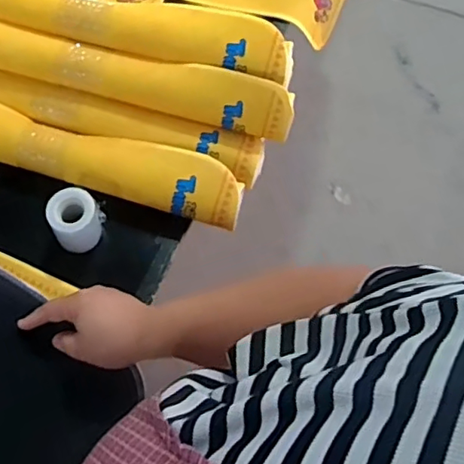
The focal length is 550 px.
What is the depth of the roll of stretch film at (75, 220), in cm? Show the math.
Opposite edges: (59, 190), (93, 249)
True span ≈ 7.8 cm
Span in pixels = √((93 − 59)² + (249 − 190)²) = 68 px
Depth = focal length × true span ÷ span in pixels = 550 × 7.8 ÷ 68 = 63.1 cm
